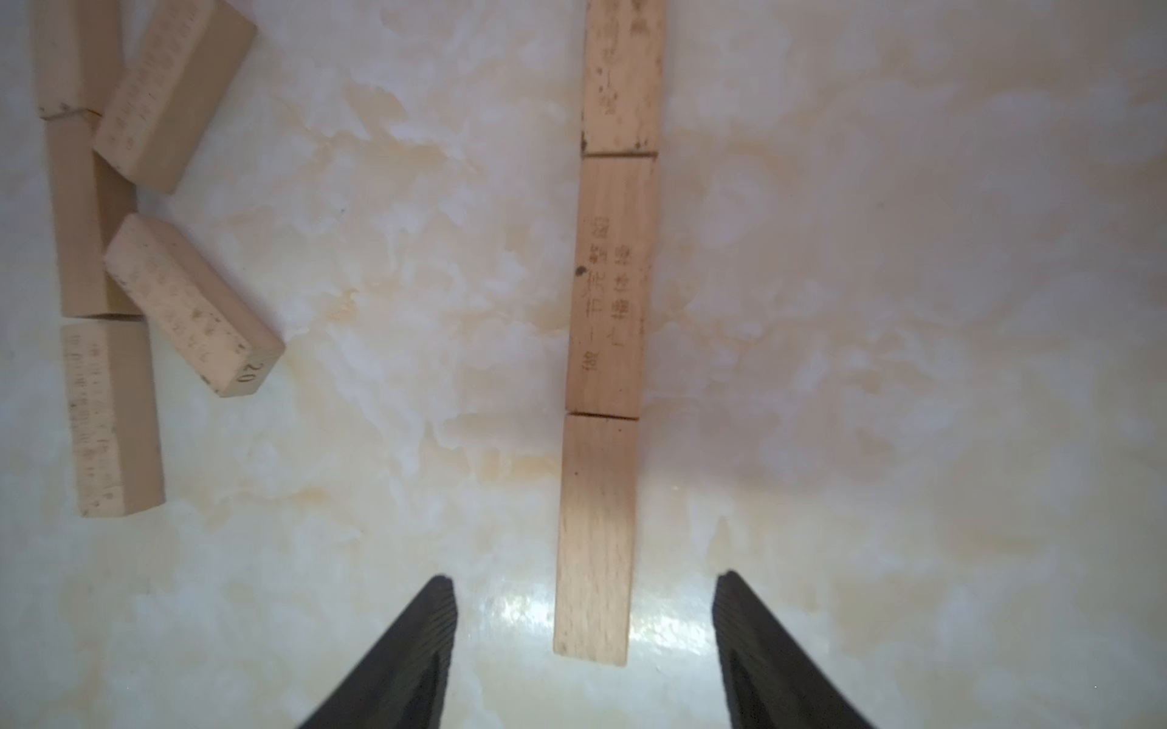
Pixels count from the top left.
**Longest side of the plain block at pixel <216, 332> — how long? Round it. Tell me briefly.**
Roughly 8 centimetres at its longest.

